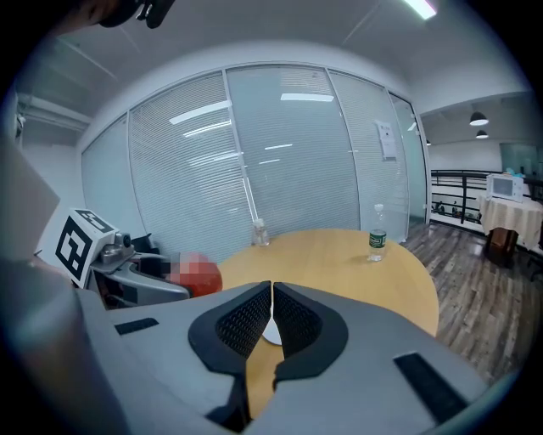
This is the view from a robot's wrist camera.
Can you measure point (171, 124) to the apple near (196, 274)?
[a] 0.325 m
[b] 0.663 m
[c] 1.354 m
c
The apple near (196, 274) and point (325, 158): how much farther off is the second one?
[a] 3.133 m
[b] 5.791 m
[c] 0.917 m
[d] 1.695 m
c
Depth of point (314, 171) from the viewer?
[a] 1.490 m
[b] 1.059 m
b
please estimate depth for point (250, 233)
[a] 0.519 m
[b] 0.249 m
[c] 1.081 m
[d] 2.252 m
c
